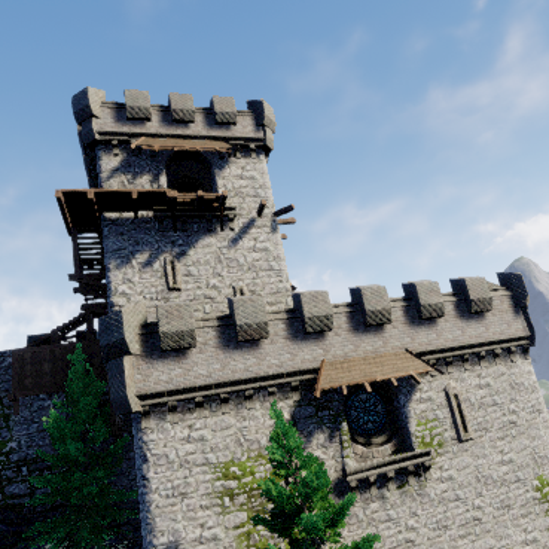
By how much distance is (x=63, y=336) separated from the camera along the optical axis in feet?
110

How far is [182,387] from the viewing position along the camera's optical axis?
62.2ft

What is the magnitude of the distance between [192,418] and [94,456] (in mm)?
8984

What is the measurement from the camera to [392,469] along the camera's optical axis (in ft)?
63.6

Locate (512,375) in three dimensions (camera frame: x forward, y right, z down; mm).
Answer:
(23050, 12349, 5272)

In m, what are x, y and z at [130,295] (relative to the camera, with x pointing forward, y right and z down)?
(26.00, -7.37, 1.20)

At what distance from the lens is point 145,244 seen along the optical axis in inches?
1075

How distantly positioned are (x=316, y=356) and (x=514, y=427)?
1080 cm

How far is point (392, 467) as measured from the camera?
19.4 metres

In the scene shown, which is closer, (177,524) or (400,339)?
(177,524)

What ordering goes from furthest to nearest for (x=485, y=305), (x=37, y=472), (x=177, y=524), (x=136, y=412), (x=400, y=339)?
(x=37, y=472)
(x=485, y=305)
(x=400, y=339)
(x=136, y=412)
(x=177, y=524)

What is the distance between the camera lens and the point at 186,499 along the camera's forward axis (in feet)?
58.5

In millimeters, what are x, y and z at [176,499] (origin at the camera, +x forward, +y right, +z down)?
(17768, -3548, 8382)

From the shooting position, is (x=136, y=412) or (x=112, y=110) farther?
(x=112, y=110)

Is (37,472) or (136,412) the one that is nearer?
(136,412)

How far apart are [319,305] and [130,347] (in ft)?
26.0

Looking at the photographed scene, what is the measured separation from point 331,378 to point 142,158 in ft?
58.0

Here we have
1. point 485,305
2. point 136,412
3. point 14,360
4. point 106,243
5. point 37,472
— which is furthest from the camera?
point 14,360

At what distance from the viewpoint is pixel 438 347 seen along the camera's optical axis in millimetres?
22223

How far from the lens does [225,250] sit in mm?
28234

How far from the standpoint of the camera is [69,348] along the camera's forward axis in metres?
31.7

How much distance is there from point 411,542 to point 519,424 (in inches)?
322

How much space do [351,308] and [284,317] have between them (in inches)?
131
